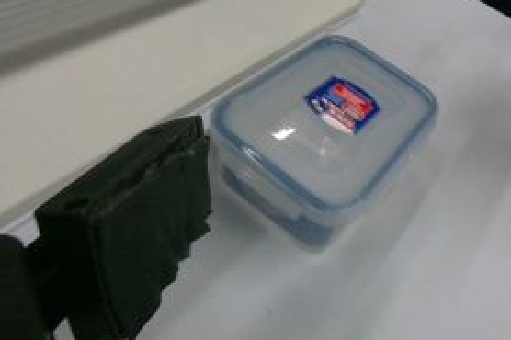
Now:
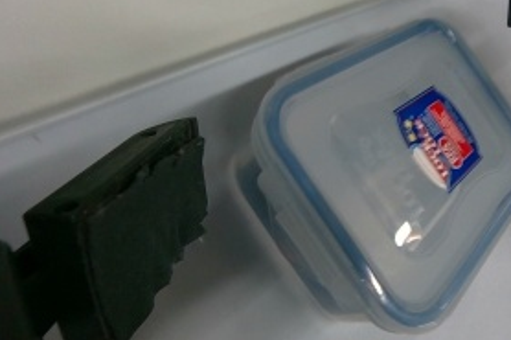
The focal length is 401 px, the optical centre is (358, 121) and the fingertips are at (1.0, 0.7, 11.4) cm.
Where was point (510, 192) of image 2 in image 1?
[412, 126]
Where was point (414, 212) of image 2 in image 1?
[329, 150]
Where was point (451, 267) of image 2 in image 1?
[366, 177]
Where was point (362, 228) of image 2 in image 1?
[291, 165]
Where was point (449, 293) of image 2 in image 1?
[367, 190]
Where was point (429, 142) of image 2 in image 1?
[333, 108]
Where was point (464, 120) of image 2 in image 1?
[362, 90]
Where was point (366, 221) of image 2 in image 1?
[292, 160]
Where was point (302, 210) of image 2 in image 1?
[248, 164]
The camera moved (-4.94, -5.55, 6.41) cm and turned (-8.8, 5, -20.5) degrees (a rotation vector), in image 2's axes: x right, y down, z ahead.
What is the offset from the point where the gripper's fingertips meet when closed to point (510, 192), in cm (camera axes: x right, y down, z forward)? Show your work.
Match in image 1: (412, 126)
Lens distortion: small
With the camera's turn undone = (412, 126) rotated by (8.8, -5, 20.5) degrees = (383, 78)
Shift in x = 383 - 510 = -127 px
Pixels from centre = 383 - 358 = 25 px
Depth = (focal length * move right - pixels from centre * move ahead) / shift = (401 * (-4.94) - 25 * 6.41) / (-127) = (-1980.94 - 160.25) / (-127) = -2141.19 / (-127) = 16.9 cm
Right of the camera = (x - centre x) * depth / focal length = (510 - 358) * 16.9 / 401 = 6.4 cm
Down from the camera = (y - centre y) * depth / focal length = (192 - 121) * 16.9 / 401 = 3.0 cm
Offset = (right, down, depth) - fingertips = (6.4, 3.0, 16.9) - (1.0, 0.7, 11.4) = (5.4, 2.3, 5.5) cm
Is that point where the fingertips would close? no
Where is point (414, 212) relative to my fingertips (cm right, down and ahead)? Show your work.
Match in image 1: (329, 150)
Lens distortion: small
With the camera's turn undone = (329, 150) rotated by (8.8, -5, 20.5) degrees = (297, 71)
Shift in y = 71 - 212 = -141 px
Pixels from centre = 71 - 121 = -50 px
Depth = (focal length * move down - pixels from centre * move ahead) / shift = (401 * (-5.55) - (-50) * 6.41) / (-141) = (-2225.55 - (-320.5)) / (-141) = -1905.05 / (-141) = 13.5 cm
Right of the camera = (x - centre x) * depth / focal length = (414 - 358) * 13.5 / 401 = 1.9 cm
Down from the camera = (y - centre y) * depth / focal length = (212 - 121) * 13.5 / 401 = 3.1 cm
Offset = (right, down, depth) - fingertips = (1.9, 3.1, 13.5) - (1.0, 0.7, 11.4) = (0.9, 2.4, 2.1) cm
Is that point where the fingertips would close? no
